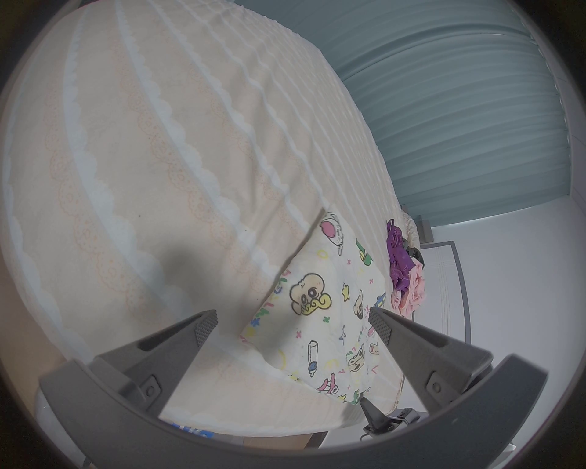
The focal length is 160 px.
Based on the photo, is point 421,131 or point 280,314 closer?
point 280,314

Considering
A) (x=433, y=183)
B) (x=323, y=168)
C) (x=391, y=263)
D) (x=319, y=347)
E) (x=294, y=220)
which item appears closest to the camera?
(x=319, y=347)

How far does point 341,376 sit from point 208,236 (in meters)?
0.226

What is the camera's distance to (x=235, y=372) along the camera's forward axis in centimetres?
9.9

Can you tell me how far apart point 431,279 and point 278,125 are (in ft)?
5.049

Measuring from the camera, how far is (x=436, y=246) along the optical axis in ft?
3.963

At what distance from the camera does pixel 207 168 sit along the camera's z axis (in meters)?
0.118

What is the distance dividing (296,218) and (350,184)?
22.6 cm

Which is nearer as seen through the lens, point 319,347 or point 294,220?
point 319,347

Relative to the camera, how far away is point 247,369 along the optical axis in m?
0.107

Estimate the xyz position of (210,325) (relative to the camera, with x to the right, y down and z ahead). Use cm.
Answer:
(-4.8, 5.3, 7.8)

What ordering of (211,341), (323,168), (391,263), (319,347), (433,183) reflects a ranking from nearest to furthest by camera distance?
(211,341) < (319,347) < (323,168) < (391,263) < (433,183)

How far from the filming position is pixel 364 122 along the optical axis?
31.96 inches

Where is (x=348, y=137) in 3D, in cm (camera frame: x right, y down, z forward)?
(17.8, -30.5, 43.8)

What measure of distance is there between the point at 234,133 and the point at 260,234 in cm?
10.8

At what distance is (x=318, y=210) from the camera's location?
0.745ft

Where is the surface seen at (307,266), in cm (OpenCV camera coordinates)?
(1.4, 3.0, 14.6)

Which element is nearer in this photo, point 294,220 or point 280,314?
point 280,314

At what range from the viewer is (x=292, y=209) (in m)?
0.187

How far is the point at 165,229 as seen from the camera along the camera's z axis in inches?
3.52

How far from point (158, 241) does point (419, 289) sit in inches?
36.40

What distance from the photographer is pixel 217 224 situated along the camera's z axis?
0.388ft

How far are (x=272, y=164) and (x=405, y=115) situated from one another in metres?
1.465
